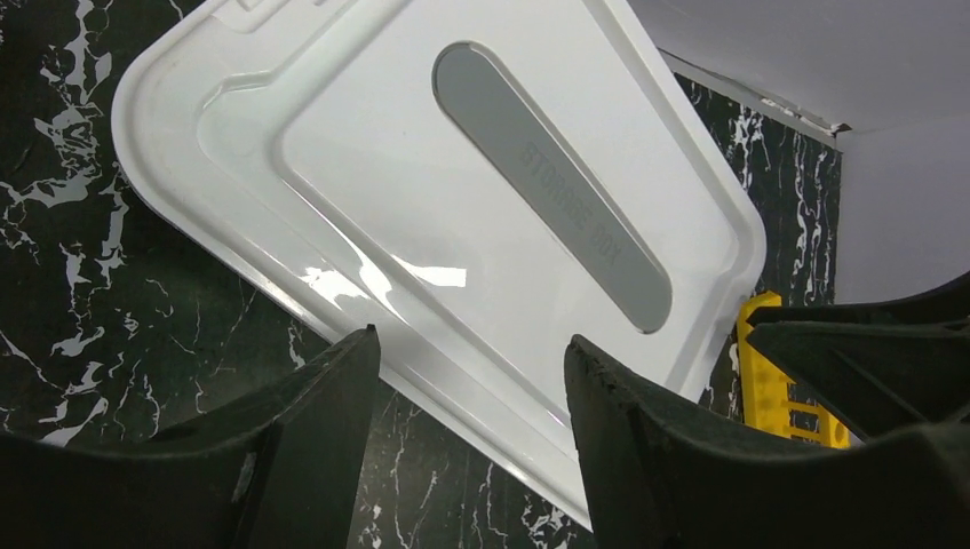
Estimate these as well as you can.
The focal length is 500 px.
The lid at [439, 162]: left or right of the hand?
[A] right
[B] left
B
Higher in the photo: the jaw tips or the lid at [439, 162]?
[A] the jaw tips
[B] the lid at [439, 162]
B
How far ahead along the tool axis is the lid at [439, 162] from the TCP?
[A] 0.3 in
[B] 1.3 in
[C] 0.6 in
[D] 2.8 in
D
